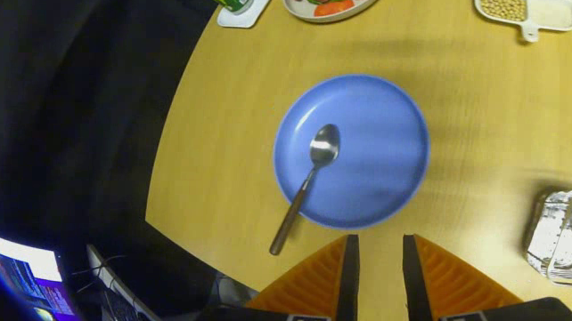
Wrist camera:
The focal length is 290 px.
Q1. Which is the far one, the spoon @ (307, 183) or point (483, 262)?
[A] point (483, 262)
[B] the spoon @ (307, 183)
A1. [B] the spoon @ (307, 183)

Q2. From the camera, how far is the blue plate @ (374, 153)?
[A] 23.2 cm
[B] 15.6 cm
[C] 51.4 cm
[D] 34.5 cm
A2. [D] 34.5 cm

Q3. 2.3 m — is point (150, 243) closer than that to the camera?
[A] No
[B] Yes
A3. [B] Yes

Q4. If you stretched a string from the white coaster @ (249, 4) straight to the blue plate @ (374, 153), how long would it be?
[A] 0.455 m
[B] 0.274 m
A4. [A] 0.455 m

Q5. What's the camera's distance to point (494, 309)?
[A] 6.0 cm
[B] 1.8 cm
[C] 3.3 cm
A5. [A] 6.0 cm

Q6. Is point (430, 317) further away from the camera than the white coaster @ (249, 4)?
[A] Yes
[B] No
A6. [B] No

